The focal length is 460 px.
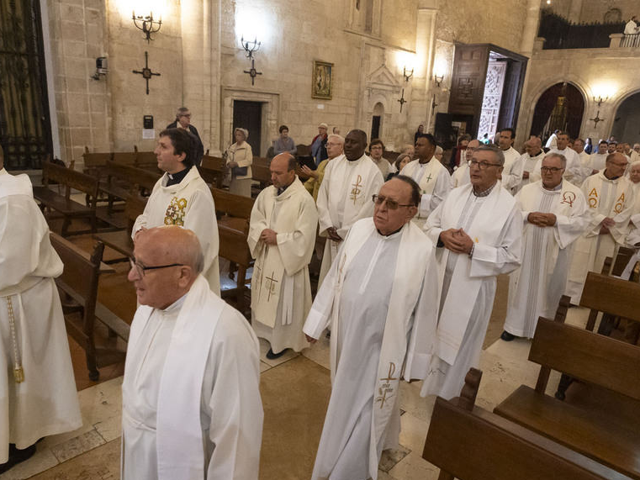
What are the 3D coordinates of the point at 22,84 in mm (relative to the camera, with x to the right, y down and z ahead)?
(-6038, -3149, 9369)

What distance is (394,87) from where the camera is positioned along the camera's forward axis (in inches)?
671

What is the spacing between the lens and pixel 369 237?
103 inches

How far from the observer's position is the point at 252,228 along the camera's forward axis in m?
4.27

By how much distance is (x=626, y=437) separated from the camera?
2674mm

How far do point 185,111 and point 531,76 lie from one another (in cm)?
2082

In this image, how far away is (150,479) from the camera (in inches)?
69.9

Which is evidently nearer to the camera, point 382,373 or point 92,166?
point 382,373

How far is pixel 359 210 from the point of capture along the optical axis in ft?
16.6

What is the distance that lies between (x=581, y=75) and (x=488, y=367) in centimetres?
2193

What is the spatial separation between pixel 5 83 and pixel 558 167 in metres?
10.0

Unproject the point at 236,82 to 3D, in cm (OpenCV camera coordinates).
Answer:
(-210, -396, 1172)

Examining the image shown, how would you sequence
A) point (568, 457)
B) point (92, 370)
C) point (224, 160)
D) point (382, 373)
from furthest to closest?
point (224, 160) → point (92, 370) → point (382, 373) → point (568, 457)

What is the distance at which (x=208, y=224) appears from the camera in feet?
11.8

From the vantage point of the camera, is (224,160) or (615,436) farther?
(224,160)

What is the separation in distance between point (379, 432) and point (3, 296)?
2192mm

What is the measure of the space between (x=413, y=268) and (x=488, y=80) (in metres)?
24.0

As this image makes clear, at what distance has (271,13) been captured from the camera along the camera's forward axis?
1211 centimetres

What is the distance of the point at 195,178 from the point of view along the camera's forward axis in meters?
3.55

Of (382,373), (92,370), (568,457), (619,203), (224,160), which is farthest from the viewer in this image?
(224,160)

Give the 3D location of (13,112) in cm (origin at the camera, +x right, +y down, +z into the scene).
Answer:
(-625, -260, 938)

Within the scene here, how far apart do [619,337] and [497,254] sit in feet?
6.55

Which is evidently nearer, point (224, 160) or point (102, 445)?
point (102, 445)
